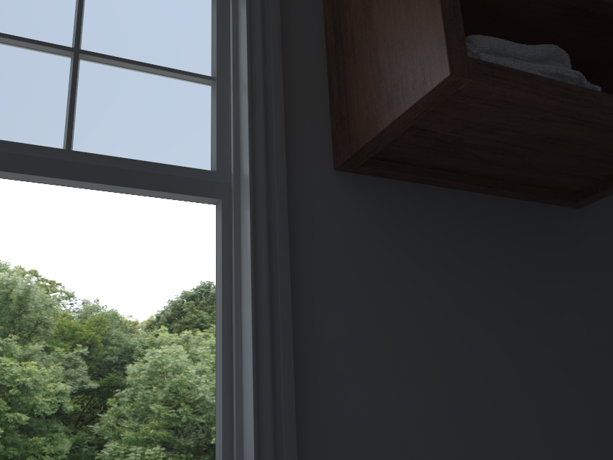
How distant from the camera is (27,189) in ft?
44.9

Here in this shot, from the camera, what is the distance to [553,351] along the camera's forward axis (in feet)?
4.37

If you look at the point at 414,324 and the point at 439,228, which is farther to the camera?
the point at 439,228

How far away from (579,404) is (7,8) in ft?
9.24

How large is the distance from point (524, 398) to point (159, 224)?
13650 millimetres

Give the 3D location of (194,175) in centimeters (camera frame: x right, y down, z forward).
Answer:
(-21, -10, 117)

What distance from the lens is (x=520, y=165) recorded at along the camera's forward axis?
1302 millimetres

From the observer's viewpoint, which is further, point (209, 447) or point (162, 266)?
point (162, 266)

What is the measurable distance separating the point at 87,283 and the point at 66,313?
0.75 metres

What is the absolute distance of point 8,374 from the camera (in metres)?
12.1

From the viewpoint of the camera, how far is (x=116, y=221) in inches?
556

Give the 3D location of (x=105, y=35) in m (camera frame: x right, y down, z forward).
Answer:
(-0.96, -0.93, 3.02)

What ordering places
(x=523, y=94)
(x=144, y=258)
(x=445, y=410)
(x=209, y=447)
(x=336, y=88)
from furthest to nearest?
1. (x=144, y=258)
2. (x=209, y=447)
3. (x=336, y=88)
4. (x=445, y=410)
5. (x=523, y=94)

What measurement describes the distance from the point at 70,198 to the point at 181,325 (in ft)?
12.3

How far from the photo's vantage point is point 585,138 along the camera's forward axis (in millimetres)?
1196

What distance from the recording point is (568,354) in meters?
1.35

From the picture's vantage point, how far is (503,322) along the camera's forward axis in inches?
51.1

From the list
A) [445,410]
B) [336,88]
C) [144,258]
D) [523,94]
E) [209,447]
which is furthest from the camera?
[144,258]

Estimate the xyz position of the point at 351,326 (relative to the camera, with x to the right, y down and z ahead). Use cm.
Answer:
(8, 17, 114)

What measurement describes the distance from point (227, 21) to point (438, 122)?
1.66ft

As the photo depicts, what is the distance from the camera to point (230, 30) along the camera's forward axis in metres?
1.27

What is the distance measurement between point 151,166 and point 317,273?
1.16ft

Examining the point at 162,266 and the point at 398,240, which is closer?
the point at 398,240
